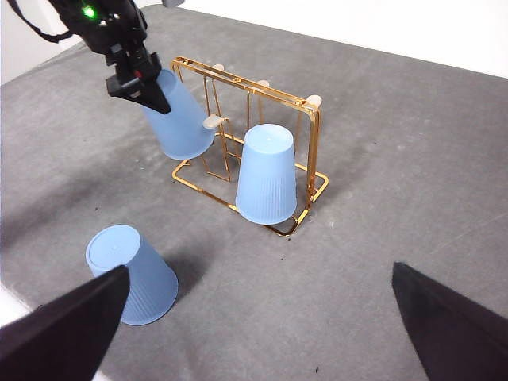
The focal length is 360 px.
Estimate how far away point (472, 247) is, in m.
0.459
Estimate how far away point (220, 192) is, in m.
0.555
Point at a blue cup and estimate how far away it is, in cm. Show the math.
Position in the image: (267, 180)
Opposite edges: (266, 124), (266, 224)
Apparent size = 224 - 124 = 100 px
True size: about 12.0 cm
Depth = focal length * true size / apparent size = 360 * 12.0 / 100 = 43.2 cm
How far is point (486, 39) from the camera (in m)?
0.667
